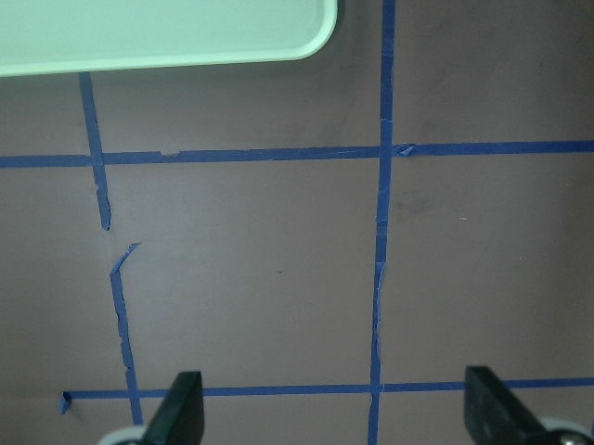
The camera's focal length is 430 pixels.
How far must the end effector travel sideways and vertically to aim directly at the mint-green tray at column 60, row 36, in inches?
left 7.9 inches, then up 7.3 inches
Still short of the mint-green tray at column 60, row 36 after the jaws advance 10 inches straight ahead?
no
